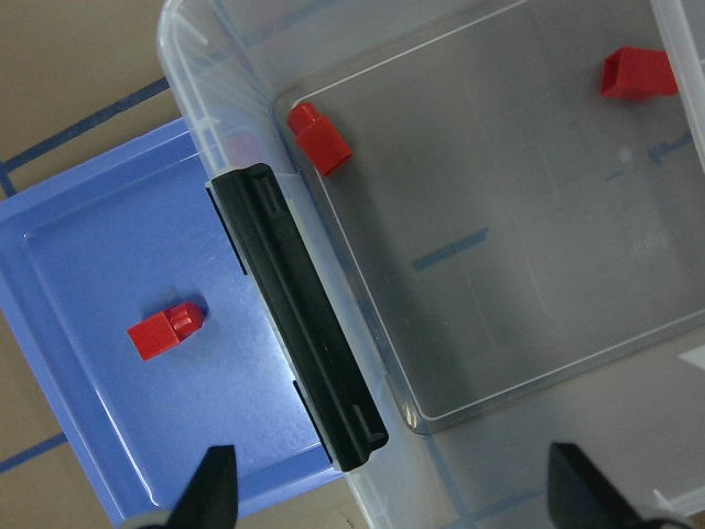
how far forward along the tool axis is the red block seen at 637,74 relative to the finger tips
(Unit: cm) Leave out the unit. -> 26.8
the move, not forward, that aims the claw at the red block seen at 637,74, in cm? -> 21.4 to the right / 18.5 up
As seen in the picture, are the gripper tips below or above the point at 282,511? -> above
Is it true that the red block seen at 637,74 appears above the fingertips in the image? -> yes
